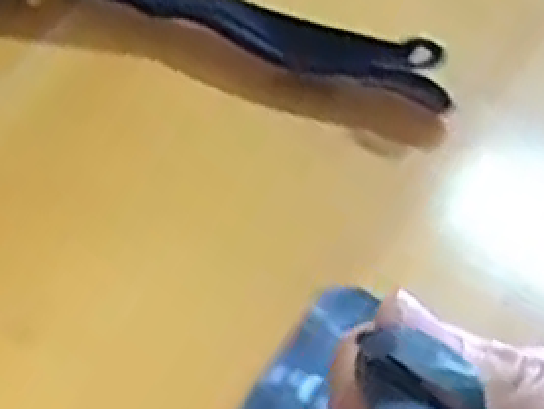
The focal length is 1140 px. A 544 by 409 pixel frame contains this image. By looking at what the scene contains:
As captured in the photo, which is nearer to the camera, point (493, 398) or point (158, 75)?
point (493, 398)

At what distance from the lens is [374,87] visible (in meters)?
0.457

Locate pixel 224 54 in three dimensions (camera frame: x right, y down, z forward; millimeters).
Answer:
(-20, -62, 471)

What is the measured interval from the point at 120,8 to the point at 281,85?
0.078m

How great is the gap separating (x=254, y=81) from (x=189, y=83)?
0.091 feet

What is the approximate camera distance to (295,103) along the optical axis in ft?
1.527

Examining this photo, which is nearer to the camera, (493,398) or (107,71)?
(493,398)

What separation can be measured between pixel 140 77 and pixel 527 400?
290mm

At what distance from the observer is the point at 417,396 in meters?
0.218

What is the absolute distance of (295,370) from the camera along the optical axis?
16.06 inches

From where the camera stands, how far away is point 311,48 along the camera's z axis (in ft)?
1.535

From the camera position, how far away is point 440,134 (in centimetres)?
46.5

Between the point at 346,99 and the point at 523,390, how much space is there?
0.249 m

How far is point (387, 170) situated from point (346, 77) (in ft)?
0.135

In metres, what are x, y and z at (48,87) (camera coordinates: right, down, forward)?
(-0.096, -0.050, 0.484)

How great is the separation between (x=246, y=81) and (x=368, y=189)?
6.7 centimetres

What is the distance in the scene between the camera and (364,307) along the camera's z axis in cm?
42.0

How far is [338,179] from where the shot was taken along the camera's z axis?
471mm

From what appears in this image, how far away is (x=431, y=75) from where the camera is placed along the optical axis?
0.451 meters

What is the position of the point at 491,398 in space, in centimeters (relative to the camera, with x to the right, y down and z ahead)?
(4.2, 3.7, 22.1)
